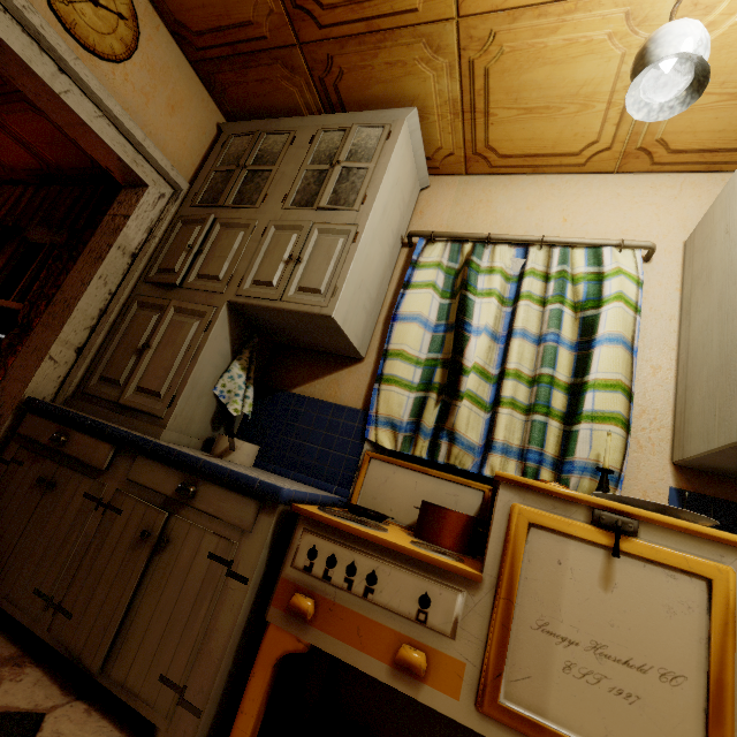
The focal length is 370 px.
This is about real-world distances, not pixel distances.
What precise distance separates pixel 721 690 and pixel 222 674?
4.16 ft

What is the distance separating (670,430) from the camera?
5.10 ft

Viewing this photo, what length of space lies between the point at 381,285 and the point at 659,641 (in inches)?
70.3

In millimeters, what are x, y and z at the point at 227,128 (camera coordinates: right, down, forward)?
(-944, -1606, 2465)

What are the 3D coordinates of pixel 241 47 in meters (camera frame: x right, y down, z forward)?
(-0.71, -1.80, 2.06)

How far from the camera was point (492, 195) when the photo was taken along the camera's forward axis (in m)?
2.27

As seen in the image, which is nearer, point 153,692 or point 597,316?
point 153,692

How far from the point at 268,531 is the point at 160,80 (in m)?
2.51

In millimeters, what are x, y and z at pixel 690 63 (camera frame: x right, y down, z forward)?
(1034, -978, 1184)

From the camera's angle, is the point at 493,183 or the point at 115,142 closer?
the point at 115,142

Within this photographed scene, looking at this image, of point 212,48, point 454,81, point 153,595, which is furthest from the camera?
point 212,48

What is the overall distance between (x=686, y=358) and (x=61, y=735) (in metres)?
2.52

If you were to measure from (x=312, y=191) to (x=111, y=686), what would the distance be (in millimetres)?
2207

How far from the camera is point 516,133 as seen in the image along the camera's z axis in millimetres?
2043

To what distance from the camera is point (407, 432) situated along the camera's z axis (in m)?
1.80

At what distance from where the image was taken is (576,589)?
0.94 metres

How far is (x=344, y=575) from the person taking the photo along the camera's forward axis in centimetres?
110

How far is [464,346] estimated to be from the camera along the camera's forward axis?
1809mm

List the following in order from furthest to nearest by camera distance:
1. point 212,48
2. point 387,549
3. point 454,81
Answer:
point 212,48 > point 454,81 > point 387,549

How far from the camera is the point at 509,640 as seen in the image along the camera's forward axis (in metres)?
0.94

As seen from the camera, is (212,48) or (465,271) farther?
(212,48)

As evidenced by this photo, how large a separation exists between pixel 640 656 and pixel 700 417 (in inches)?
35.9

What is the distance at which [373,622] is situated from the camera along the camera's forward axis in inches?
41.3
